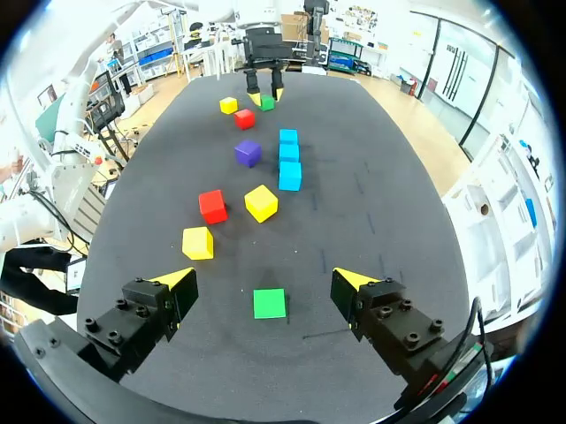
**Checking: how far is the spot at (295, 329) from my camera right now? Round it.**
17 cm.

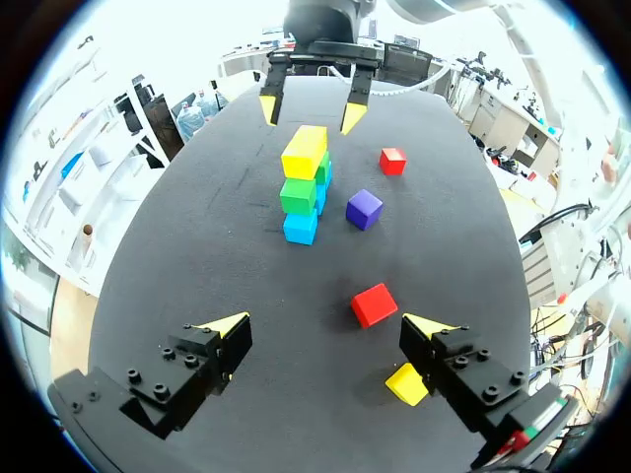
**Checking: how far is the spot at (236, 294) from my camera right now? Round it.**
21 cm.

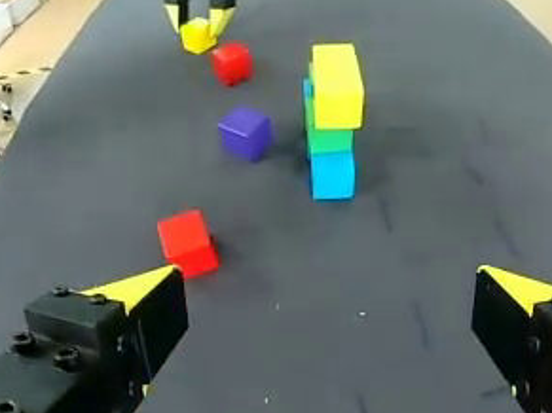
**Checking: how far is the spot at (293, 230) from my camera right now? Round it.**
29 cm.

